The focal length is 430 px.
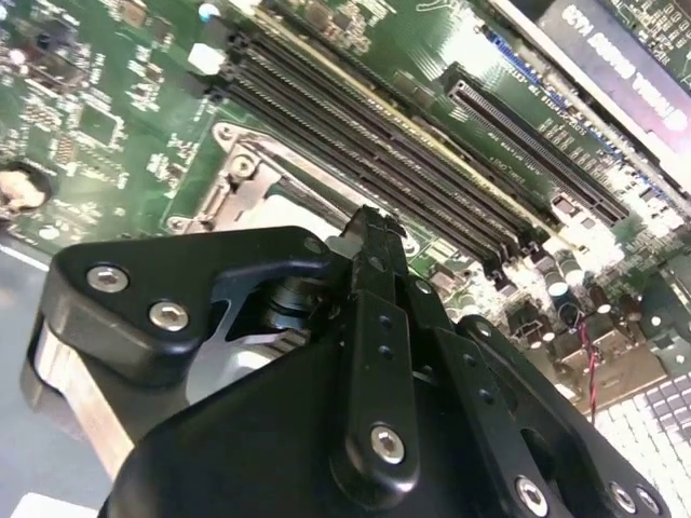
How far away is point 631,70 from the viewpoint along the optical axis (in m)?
0.080

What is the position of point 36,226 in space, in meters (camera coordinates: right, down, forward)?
(-0.154, -0.015, 0.212)

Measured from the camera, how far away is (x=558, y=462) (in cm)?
8.7

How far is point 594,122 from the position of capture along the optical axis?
0.085m

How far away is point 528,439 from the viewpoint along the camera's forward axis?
9.2 centimetres

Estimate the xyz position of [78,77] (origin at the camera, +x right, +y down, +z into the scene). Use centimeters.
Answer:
(-10.1, -6.9, 16.1)

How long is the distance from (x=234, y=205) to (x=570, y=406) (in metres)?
0.142

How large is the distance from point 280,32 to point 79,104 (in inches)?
3.48

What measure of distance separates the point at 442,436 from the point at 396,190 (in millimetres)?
116

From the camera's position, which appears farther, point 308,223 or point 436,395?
point 308,223

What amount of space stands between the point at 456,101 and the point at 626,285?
0.128m

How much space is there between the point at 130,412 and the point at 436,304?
0.080 metres

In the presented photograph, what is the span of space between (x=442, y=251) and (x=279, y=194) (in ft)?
0.258

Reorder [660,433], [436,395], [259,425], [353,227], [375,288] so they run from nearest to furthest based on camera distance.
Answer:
[259,425], [436,395], [375,288], [353,227], [660,433]

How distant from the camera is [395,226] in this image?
0.501 feet

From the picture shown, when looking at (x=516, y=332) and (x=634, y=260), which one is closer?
(x=634, y=260)

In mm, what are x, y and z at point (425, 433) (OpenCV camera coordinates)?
(15, 32, 76)

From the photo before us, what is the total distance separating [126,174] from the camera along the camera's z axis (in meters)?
0.187

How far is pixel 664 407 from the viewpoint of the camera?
0.181m

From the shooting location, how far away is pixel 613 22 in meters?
0.077

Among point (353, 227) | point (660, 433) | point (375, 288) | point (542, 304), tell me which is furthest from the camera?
point (542, 304)

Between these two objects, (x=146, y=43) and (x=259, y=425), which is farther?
(x=146, y=43)

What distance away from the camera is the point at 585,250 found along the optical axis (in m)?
0.189
